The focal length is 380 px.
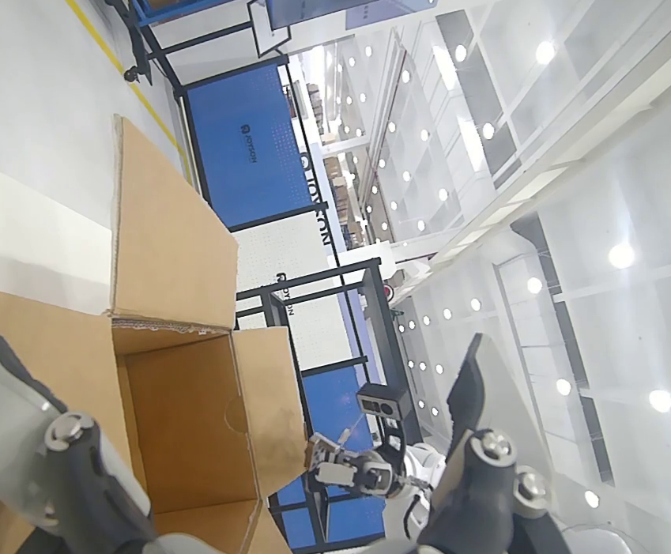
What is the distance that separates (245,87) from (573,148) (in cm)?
339.8

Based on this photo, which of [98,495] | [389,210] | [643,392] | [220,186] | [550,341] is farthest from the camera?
[389,210]

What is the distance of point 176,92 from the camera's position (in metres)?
3.403

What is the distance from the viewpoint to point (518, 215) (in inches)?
203.79

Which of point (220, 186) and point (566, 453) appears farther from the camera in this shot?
point (566, 453)

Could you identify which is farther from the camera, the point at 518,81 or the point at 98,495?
the point at 518,81

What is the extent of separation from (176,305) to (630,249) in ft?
16.783

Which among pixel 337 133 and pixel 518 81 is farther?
pixel 337 133

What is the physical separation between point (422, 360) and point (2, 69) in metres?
6.081

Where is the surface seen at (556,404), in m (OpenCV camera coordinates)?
(2.805, 1.614, 4.935)

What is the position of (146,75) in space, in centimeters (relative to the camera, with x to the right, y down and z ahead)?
(-129.9, -140.1, 259.0)

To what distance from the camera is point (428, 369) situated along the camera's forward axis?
6.225 metres

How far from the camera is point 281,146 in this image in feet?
11.174

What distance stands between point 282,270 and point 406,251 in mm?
2913

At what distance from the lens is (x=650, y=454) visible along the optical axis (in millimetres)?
4129

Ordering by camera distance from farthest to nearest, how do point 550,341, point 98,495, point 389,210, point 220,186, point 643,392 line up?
point 389,210, point 550,341, point 643,392, point 220,186, point 98,495

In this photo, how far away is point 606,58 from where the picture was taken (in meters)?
3.988

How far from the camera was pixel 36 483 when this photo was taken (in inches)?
2.69

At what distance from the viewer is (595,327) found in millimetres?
4569

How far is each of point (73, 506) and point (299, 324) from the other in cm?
308.1

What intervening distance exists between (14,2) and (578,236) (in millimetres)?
5253

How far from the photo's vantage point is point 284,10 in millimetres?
2618

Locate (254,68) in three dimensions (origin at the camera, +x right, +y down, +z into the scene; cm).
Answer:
(-72.5, -187.1, 351.3)
